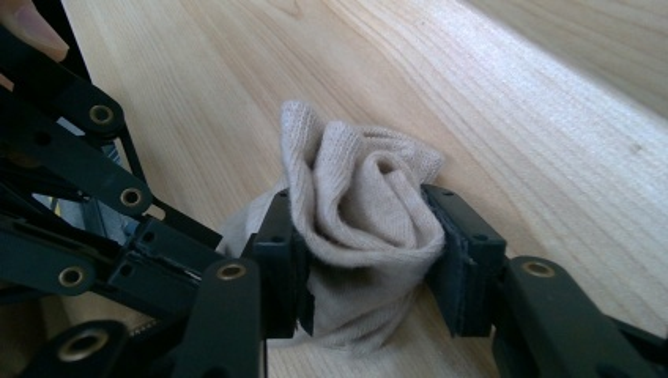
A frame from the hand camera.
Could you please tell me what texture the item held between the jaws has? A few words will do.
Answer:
Soft, fine ribbed knit
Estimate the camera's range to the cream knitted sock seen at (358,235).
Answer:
7.7 centimetres
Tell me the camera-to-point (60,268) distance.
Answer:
8.2 centimetres
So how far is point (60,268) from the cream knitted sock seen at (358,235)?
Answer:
7.2 centimetres
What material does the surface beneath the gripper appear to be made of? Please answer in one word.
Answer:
Wood
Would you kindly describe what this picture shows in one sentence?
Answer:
A black gripper is pinching a bunched-up beige knitted cloth item, which looks like a sock, on a light wooden surface.
